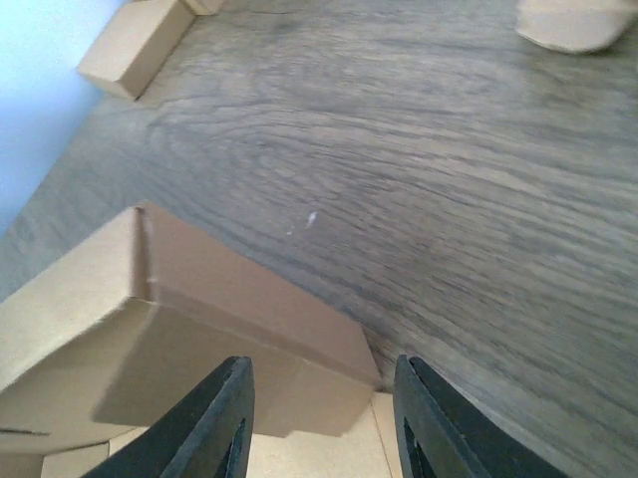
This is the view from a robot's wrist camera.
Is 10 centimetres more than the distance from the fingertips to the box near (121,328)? Yes.
